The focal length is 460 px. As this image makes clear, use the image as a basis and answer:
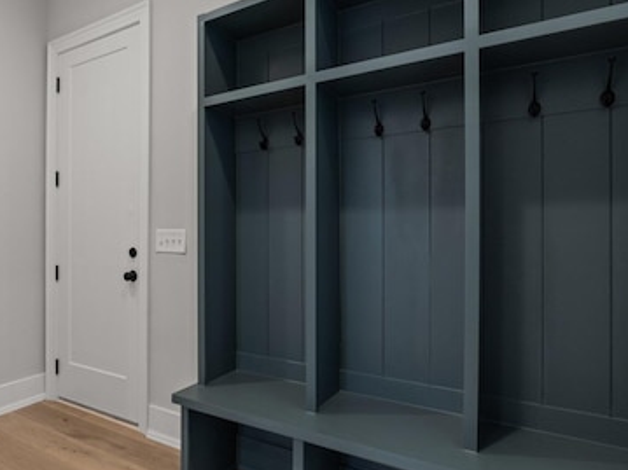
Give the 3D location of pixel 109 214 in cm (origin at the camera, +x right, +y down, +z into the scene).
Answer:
(-125, -13, 263)

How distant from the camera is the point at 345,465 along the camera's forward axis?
192cm

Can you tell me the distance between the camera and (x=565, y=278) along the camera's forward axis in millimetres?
1674

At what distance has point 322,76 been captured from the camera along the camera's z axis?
5.63 ft

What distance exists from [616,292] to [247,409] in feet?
4.08

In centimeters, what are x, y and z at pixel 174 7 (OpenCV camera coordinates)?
(-75, -121, 237)

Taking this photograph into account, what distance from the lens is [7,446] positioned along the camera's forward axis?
2.18 meters

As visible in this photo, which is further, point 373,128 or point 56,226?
point 56,226

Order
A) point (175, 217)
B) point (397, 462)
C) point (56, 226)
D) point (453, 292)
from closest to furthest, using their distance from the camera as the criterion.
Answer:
point (397, 462) → point (453, 292) → point (175, 217) → point (56, 226)

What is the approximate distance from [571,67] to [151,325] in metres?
2.13

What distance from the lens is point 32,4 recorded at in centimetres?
277

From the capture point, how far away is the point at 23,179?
2718 mm

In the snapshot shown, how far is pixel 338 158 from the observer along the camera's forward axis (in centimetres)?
194

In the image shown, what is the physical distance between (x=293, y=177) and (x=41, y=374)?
2.23 meters

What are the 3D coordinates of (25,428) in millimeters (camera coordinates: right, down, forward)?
(-1645, 1111, 2387)

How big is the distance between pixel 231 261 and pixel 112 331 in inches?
41.8

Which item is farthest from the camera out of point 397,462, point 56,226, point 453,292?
point 56,226

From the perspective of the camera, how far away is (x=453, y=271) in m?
1.80

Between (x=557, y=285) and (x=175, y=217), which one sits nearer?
(x=557, y=285)

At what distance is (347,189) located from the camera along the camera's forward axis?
77.0 inches

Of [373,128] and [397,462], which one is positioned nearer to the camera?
[397,462]

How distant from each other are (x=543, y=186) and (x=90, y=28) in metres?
2.56

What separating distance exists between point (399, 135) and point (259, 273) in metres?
0.84
